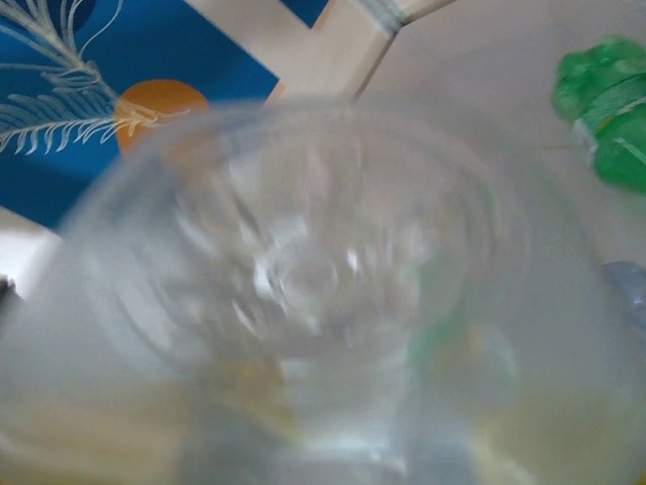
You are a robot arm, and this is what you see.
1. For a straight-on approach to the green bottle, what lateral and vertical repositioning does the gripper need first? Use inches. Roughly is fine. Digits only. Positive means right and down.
[7, -2]
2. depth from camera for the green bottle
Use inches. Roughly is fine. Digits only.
10
